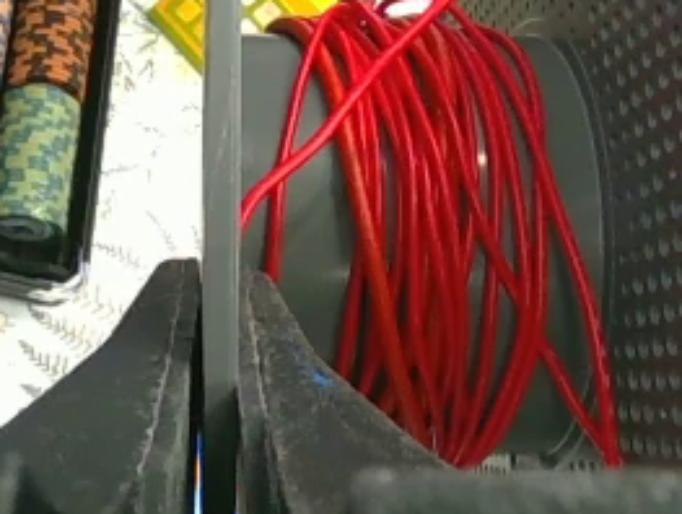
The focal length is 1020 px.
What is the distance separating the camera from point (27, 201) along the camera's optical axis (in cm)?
45.3

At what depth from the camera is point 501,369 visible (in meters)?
0.168

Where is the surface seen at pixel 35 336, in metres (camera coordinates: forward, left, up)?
(0.488, 0.149, -0.039)

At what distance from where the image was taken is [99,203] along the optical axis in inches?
20.86

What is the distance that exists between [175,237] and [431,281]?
1.349 feet

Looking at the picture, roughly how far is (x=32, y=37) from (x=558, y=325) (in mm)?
385

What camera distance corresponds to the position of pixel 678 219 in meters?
0.147

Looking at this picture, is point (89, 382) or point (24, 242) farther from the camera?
point (24, 242)

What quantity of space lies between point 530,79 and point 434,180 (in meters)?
0.027

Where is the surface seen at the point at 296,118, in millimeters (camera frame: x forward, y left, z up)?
(156, 7, 21)

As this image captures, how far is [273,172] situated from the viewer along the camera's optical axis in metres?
0.151

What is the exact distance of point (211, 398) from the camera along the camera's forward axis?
0.332ft

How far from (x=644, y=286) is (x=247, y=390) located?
7.8cm

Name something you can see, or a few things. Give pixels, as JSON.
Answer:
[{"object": "thin red wire", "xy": [429, 198]}]

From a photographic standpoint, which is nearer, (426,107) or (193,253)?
(426,107)

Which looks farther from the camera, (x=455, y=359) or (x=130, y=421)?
(x=455, y=359)

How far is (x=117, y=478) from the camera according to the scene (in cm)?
7.4

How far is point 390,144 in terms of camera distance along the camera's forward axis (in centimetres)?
15.9
